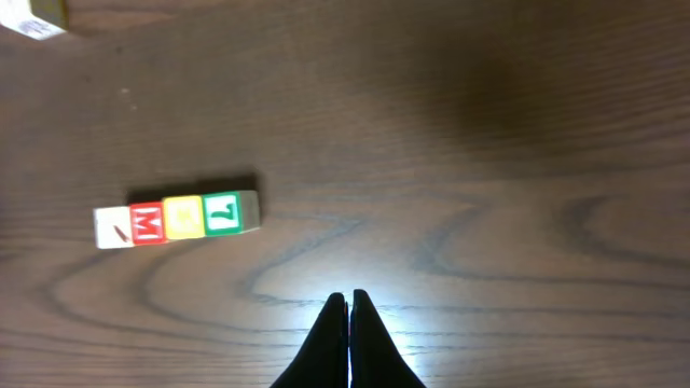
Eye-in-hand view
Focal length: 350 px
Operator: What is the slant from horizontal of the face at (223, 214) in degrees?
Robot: around 0°
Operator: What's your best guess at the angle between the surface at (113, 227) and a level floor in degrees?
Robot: around 0°
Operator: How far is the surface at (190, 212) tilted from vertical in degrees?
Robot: around 88°
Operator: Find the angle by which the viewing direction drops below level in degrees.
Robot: around 80°
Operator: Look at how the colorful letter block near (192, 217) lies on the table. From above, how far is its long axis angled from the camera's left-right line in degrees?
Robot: around 8°
